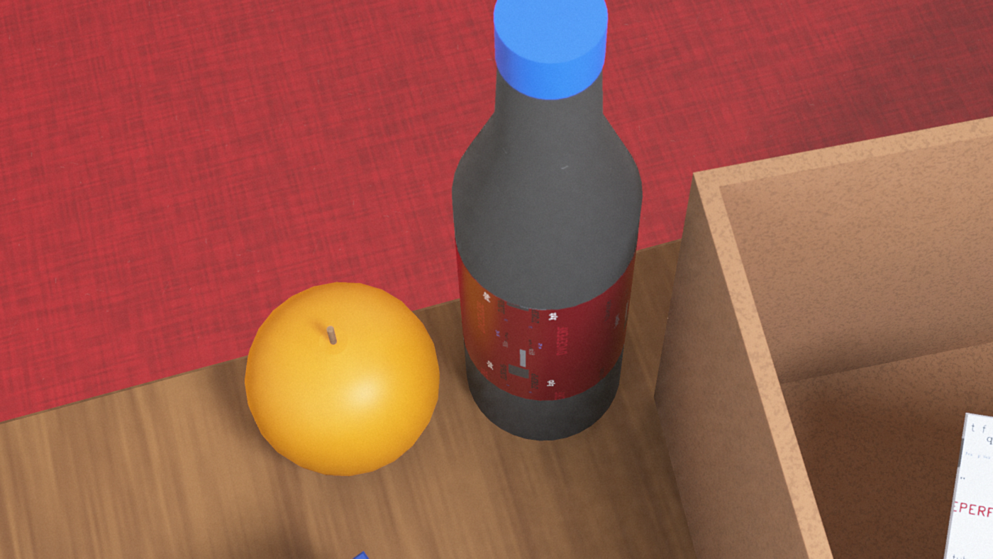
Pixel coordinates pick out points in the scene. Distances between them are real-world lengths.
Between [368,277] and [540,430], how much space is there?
1018 mm

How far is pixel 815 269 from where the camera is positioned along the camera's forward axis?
0.543m

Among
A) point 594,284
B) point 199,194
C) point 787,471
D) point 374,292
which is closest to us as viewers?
point 787,471

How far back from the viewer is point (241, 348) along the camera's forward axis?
159.0 centimetres

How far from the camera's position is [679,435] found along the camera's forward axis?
1.939 ft

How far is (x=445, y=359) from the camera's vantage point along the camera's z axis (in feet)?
2.102

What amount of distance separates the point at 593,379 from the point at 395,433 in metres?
0.073

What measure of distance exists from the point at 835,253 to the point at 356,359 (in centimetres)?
16.7

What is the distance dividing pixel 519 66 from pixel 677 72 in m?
1.317

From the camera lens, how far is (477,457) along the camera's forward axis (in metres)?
0.622

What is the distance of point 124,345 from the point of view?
1594 millimetres

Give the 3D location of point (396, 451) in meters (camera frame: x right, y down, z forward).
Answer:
(-0.036, 0.062, 0.588)

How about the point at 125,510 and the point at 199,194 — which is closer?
the point at 125,510

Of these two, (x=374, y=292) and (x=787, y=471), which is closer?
(x=787, y=471)

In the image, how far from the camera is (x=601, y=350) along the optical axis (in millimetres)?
567

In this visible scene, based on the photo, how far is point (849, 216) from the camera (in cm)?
51.3

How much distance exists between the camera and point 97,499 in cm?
61.7

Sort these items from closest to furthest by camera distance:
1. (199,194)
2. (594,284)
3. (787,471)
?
1. (787,471)
2. (594,284)
3. (199,194)

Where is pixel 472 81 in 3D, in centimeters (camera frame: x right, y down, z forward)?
(-2.6, -20.8, 172.4)

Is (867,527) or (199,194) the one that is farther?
(199,194)

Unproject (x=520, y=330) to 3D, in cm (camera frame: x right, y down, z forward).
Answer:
(0.8, 1.7, 53.9)

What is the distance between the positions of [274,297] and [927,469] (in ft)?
3.514

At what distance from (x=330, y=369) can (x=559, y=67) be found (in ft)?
0.598
